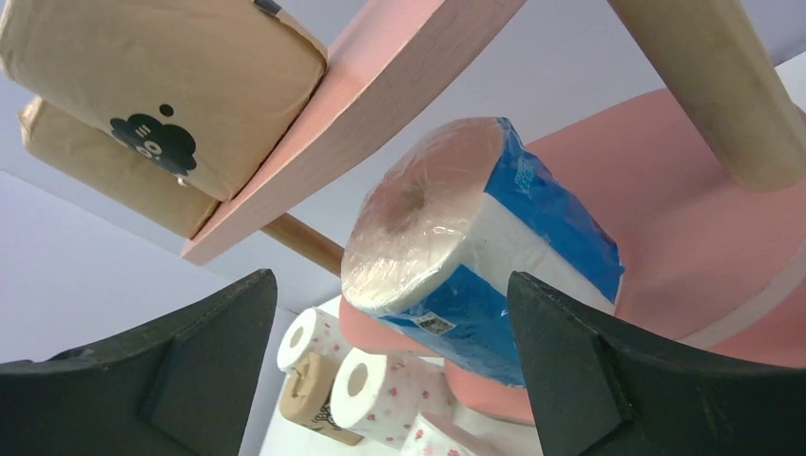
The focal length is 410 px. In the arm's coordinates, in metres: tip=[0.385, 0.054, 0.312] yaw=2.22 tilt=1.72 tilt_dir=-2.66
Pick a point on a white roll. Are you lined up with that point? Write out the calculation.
White roll: at (437, 437)
Going straight down, the gripper lands at: (450, 315)
Error right in the image ≈ -0.169 m
Error up in the image ≈ 0.068 m (measured in the arm's xy plane; from this camera angle, the point appears below the landing spot)
Image right, in the arm's axes = (cos(yaw), sin(yaw)) = (cos(2.22), sin(2.22)) = (-0.605, 0.797)
Image up, in the arm's axes = (-sin(yaw), cos(yaw)) = (-0.797, -0.605)
Move = error right × image right + error up × image up = -0.169 × (-0.605, 0.797) + 0.068 × (-0.797, -0.605) = (0.048, -0.176) m
Goal = tip + move = (0.385, 0.054) + (0.048, -0.176) = (0.433, -0.122) m
Distance to move = √(0.048² + (-0.176)²) = 0.182 m
Lined up (within 0.02 m)? 0.182 ≥ 0.02, so no
